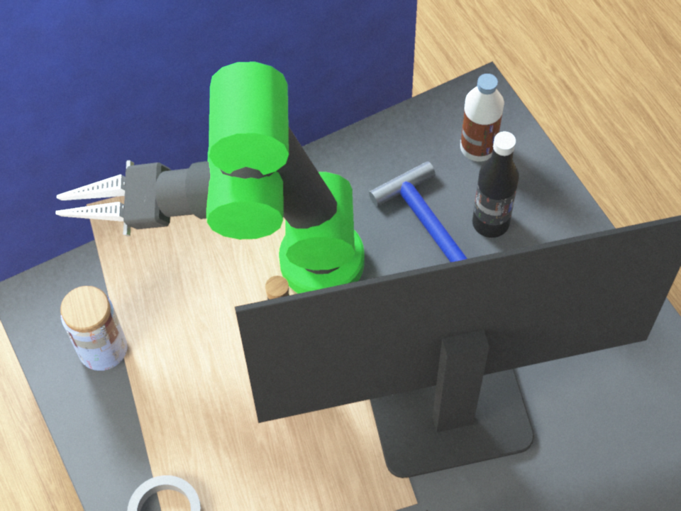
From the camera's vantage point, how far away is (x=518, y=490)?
179.5cm

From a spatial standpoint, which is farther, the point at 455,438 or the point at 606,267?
the point at 455,438

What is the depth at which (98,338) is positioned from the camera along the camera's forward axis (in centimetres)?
179.6

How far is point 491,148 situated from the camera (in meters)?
2.04

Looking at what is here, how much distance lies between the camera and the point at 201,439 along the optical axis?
1838 mm

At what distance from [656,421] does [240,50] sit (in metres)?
0.98

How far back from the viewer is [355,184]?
2046mm

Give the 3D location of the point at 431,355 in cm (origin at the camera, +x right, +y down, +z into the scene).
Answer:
(11.9, 13.1, 164.7)

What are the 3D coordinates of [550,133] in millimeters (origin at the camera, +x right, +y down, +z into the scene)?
(498, -288, 2978)

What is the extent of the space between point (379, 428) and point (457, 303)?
37.3cm

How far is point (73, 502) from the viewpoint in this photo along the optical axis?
2.56 meters

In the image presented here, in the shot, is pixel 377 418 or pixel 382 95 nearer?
pixel 377 418

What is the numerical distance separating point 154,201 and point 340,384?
1.168ft

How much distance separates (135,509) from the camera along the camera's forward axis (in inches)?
69.49

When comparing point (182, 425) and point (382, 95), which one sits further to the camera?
point (382, 95)

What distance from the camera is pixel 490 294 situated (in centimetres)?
152.4

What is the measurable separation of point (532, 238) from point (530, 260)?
0.53 meters
